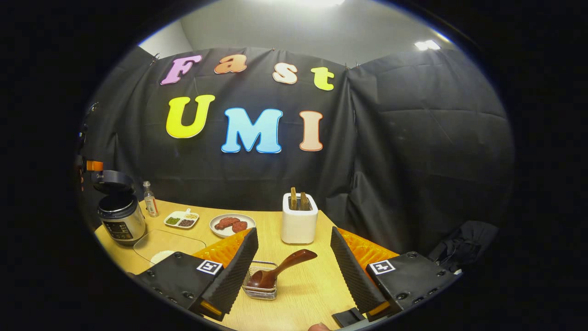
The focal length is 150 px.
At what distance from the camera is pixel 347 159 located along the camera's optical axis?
36.90 inches

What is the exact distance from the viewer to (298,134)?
89.6cm

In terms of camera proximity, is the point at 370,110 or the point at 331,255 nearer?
the point at 331,255

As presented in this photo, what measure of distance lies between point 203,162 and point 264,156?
37.2 cm

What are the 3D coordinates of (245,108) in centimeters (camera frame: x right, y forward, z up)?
(-29.7, 78.9, 40.7)

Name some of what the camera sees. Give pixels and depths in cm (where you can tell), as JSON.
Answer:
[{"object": "small clear container", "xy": [163, 244]}, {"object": "white toaster", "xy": [298, 224], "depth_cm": 45.0}, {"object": "wooden spoon", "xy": [299, 257]}]

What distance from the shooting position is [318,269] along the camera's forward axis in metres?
0.33

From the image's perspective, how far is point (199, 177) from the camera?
29.29 inches

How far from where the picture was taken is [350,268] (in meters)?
0.07

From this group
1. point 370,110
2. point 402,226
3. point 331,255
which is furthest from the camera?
point 370,110

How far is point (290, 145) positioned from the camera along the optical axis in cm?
88.7

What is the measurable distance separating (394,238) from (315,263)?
0.59 meters

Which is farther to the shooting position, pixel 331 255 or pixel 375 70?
pixel 375 70

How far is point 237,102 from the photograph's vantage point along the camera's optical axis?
76.9 centimetres

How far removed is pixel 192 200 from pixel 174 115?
2.006 feet

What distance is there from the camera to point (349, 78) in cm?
93.4

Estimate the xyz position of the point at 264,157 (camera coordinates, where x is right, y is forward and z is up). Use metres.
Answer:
(-0.176, 0.852, 0.072)

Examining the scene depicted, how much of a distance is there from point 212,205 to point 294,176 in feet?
1.82
